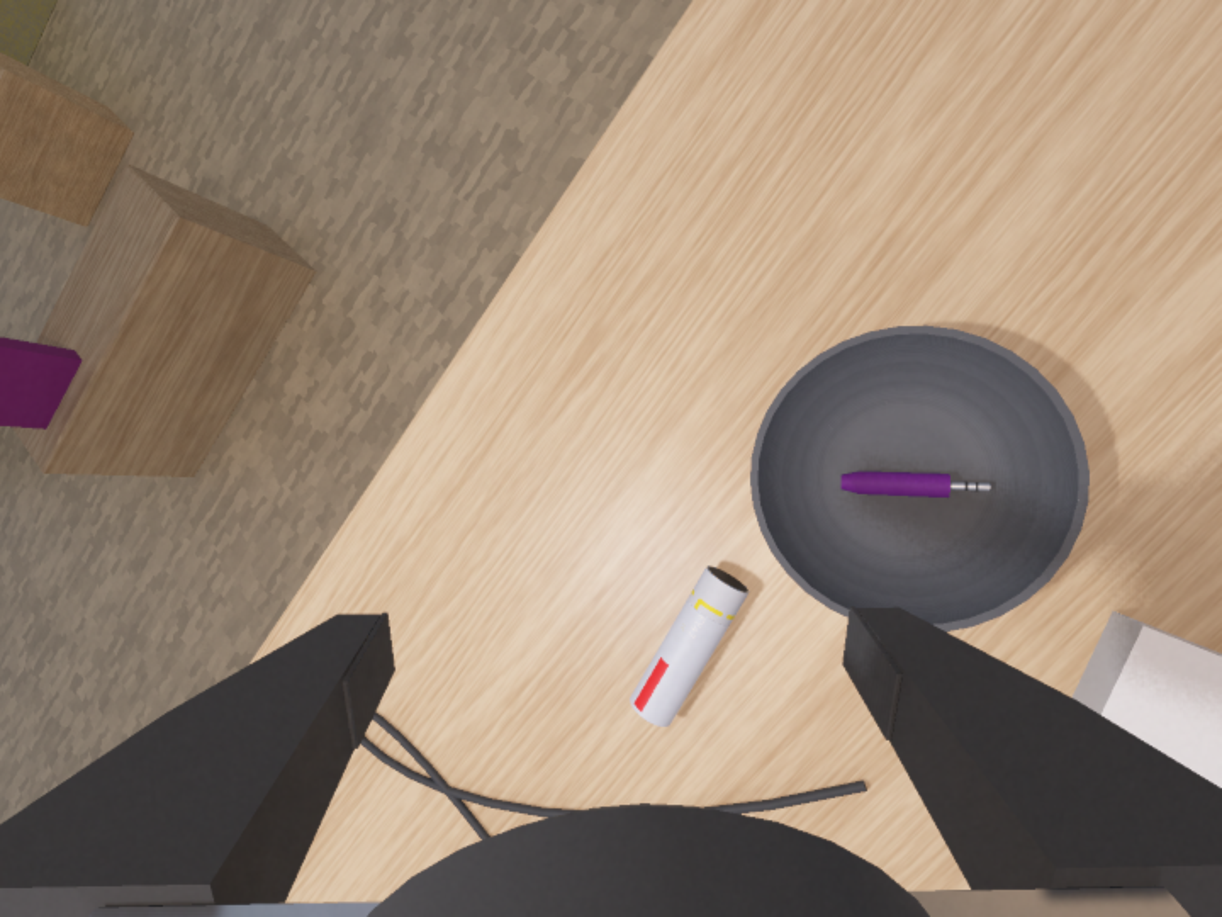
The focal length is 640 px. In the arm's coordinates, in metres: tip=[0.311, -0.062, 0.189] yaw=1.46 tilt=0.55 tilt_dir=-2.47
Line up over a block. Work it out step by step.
Block: at (1158, 691)
Going straight down, the gripper lands at: (765, 555)
Error right in the image ≈ 0.127 m
Error up in the image ≈ -0.036 m
Image right, in the arm's axes = (cos(yaw), sin(yaw)) = (cos(1.46), sin(1.46)) = (0.111, 0.994)
Image up, in the arm's axes = (-sin(yaw), cos(yaw)) = (-0.994, 0.111)
Move = error right · image right + error up · image up = 0.127 · (0.111, 0.994) + (-0.036) · (-0.994, 0.111) = (0.050, 0.122) m
Target = tip + move = (0.311, -0.062) + (0.050, 0.122) = (0.361, 0.060) m
Length of the move = √(0.050² + 0.122²) = 0.132 m
Lined up before moving (within 0.02 m)? 0.132 ≥ 0.02, so no
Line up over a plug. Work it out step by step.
Plug: at (907, 484)
Going straight down, the gripper lands at: (765, 555)
Error right in the image ≈ 0.056 m
Error up in the image ≈ 0.030 m
Image right, in the arm's axes = (cos(yaw), sin(yaw)) = (cos(1.46), sin(1.46)) = (0.111, 0.994)
Image up, in the arm's axes = (-sin(yaw), cos(yaw)) = (-0.994, 0.111)
Move = error right · image right + error up · image up = 0.056 · (0.111, 0.994) + 0.030 · (-0.994, 0.111) = (-0.024, 0.059) m
Target = tip + move = (0.311, -0.062) + (-0.024, 0.059) = (0.287, -0.003) m
Length of the move = √((-0.024)² + 0.059²) = 0.064 m
Lined up before moving (within 0.02 m)? 0.064 ≥ 0.02, so no
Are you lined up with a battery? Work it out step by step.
Battery: at (688, 646)
Going straight down, the gripper lands at: (765, 555)
Error right in the image ≈ -0.030 m
Error up in the image ≈ -0.037 m
Image right, in the arm's axes = (cos(yaw), sin(yaw)) = (cos(1.46), sin(1.46)) = (0.111, 0.994)
Image up, in the arm's axes = (-sin(yaw), cos(yaw)) = (-0.994, 0.111)
Move = error right · image right + error up · image up = -0.030 · (0.111, 0.994) + (-0.037) · (-0.994, 0.111) = (0.033, -0.034) m
Target = tip + move = (0.311, -0.062) + (0.033, -0.034) = (0.344, -0.096) m
Length of the move = √(0.033² + (-0.034)²) = 0.047 m
Lined up (within 0.02 m)? 0.047 ≥ 0.02, so no
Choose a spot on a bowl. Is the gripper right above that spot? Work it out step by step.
Bowl: at (925, 428)
Going straight down, the gripper lands at: (765, 555)
Error right in the image ≈ 0.063 m
Error up in the image ≈ 0.053 m
Image right, in the arm's axes = (cos(yaw), sin(yaw)) = (cos(1.46), sin(1.46)) = (0.111, 0.994)
Image up, in the arm's axes = (-sin(yaw), cos(yaw)) = (-0.994, 0.111)
Move = error right · image right + error up · image up = 0.063 · (0.111, 0.994) + 0.053 · (-0.994, 0.111) = (-0.046, 0.069) m
Target = tip + move = (0.311, -0.062) + (-0.046, 0.069) = (0.265, 0.007) m
Length of the move = √((-0.046)² + 0.069²) = 0.083 m
Lined up (within 0.02 m)? 0.083 ≥ 0.02, so no
